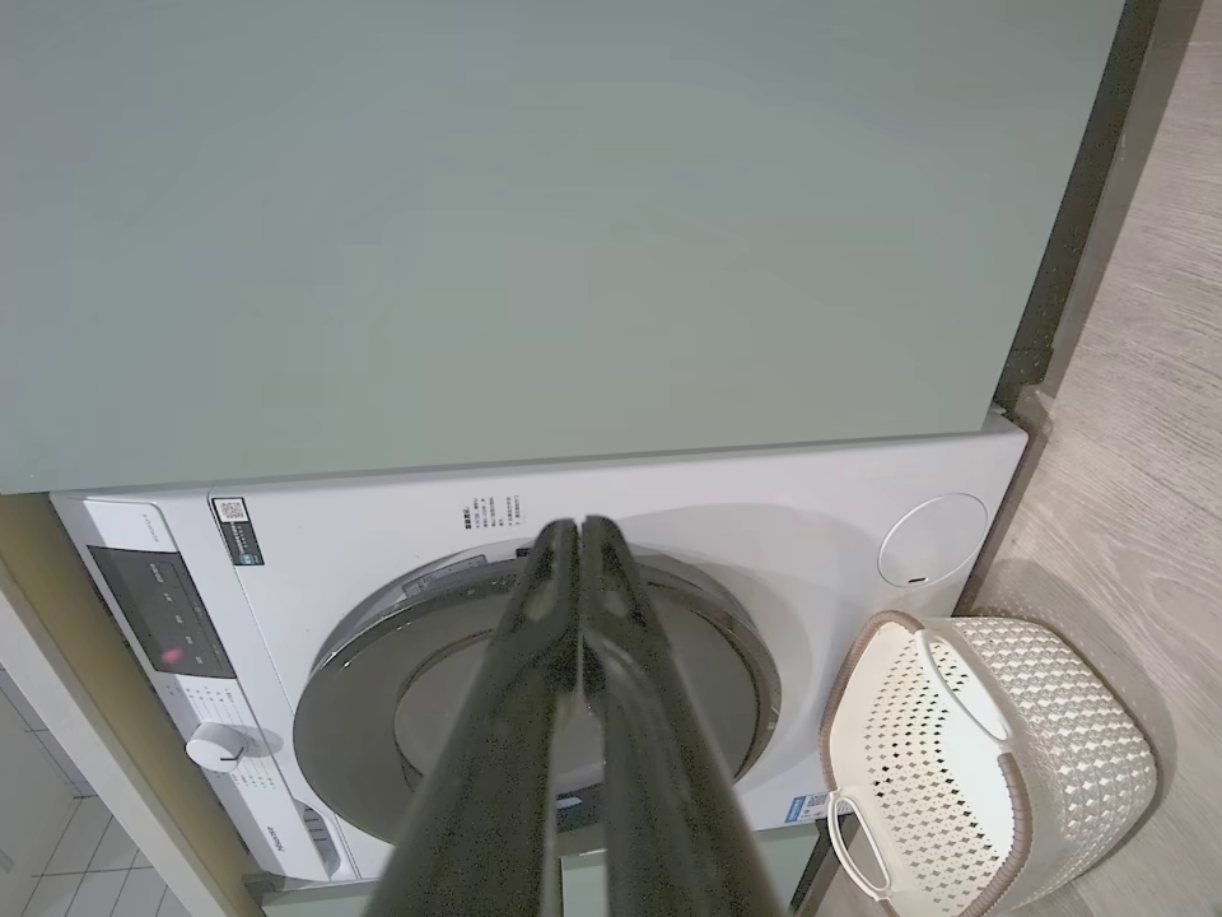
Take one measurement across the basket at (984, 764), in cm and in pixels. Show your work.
Real size ≈ 32.0 cm
Edges: (822, 764), (1157, 764)
Size in pixels = 1157 − 822 = 335 px
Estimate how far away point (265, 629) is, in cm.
52.5
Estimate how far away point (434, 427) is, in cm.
45.4
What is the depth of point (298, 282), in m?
0.392
